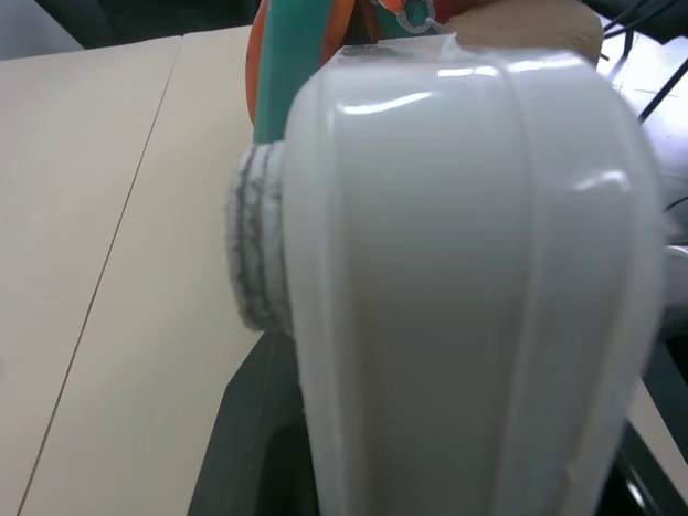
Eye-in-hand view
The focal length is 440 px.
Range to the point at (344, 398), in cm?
Roughly 5.7 centimeters
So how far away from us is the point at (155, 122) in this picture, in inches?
Roughly 19.9 inches
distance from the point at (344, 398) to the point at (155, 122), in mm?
Roughly 529 millimeters
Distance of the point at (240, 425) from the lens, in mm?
Roughly 62 millimeters
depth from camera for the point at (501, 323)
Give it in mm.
Roughly 54 millimeters
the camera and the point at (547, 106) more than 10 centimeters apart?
No
